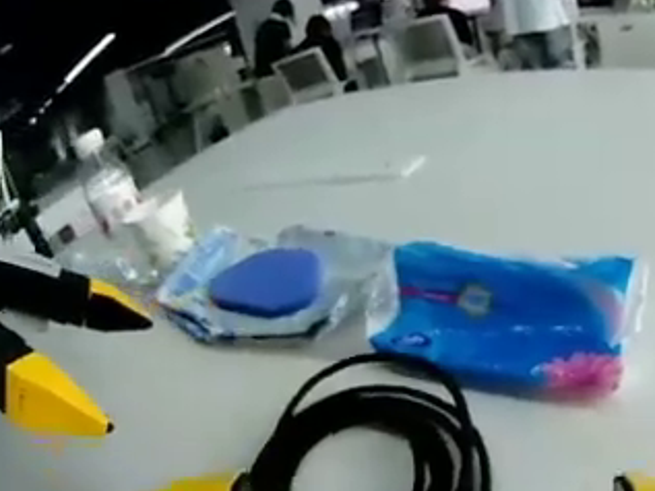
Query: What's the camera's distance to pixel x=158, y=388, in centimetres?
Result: 28.8 cm
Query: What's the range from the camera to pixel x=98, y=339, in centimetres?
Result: 39.4 cm
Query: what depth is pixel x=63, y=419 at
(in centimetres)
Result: 14.5 cm
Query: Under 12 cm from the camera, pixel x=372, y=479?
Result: no
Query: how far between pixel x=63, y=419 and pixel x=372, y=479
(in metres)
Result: 0.137 m
